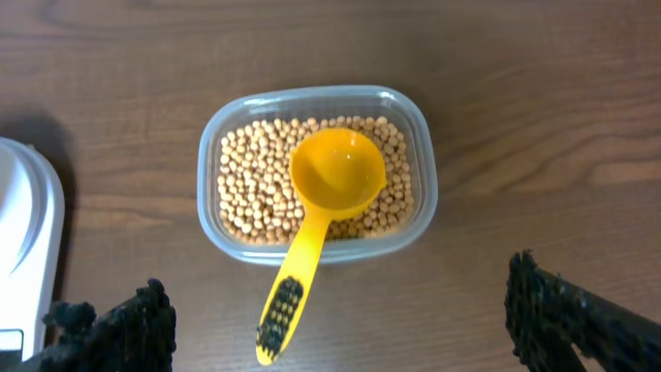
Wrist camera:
Tell me the sideways distance I'd have to cover to line up with the yellow scoop. Report lengths in millimeters. Number only. Count right as positive.
5

How far is it from the fingertips to the bowl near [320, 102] in millimeters? Number only.
176

The yellow scoop — depth in millimeters? Number only.
243

